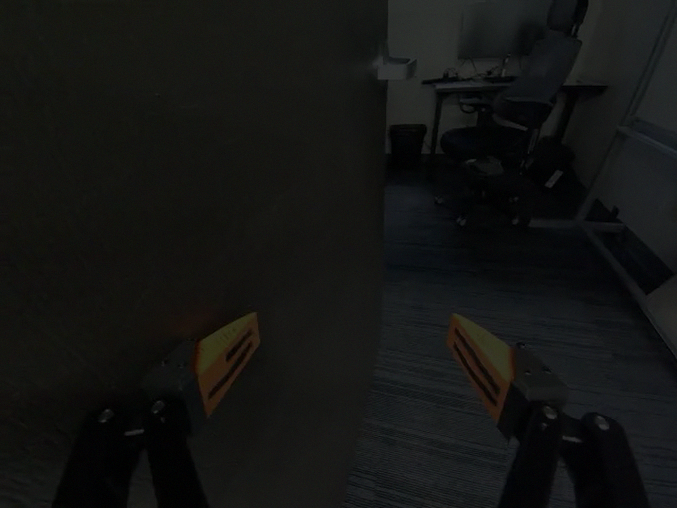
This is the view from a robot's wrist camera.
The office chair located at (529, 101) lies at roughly 4 ft from the camera.
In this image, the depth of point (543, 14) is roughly 6 ft.
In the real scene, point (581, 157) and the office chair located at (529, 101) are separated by 4 ft, point to point.
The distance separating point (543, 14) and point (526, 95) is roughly 3 ft.
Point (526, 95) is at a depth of 5 ft.
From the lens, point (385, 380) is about 3 ft away.
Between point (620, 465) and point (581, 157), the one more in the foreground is point (620, 465).
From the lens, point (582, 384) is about 3 ft away.
